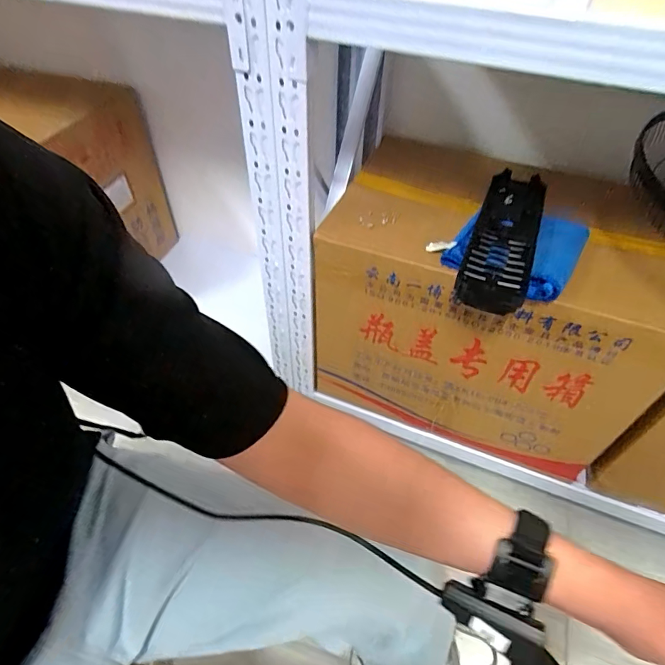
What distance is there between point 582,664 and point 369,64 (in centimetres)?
129.0

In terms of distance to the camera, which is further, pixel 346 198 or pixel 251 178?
pixel 346 198

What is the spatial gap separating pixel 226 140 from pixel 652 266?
1.053 metres

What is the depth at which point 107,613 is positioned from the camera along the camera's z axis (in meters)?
0.394

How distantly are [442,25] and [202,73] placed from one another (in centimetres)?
86.8

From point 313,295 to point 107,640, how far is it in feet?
1.947

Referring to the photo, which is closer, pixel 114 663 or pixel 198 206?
pixel 114 663

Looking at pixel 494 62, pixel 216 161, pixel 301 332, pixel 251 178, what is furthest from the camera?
pixel 216 161

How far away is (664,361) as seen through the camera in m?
0.628

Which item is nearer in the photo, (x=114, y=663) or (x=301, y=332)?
(x=114, y=663)

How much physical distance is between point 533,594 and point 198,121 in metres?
1.321

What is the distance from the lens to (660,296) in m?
0.658

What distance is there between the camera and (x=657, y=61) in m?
0.409

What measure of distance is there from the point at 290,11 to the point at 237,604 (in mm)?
634

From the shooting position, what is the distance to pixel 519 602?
0.301m

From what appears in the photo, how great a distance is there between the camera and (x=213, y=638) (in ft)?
1.392

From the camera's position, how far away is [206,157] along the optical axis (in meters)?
1.314

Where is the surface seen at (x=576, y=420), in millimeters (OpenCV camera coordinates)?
(430, 156, 784)

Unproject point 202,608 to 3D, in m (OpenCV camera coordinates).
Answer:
(-0.124, 0.263, 0.424)

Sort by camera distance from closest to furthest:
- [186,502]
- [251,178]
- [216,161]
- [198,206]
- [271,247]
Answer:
[186,502] → [251,178] → [271,247] → [216,161] → [198,206]

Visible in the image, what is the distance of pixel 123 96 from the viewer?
50.44 inches

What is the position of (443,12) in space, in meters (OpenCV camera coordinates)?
(0.112, -0.324, 0.450)

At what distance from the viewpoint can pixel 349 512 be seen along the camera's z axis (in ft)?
1.059
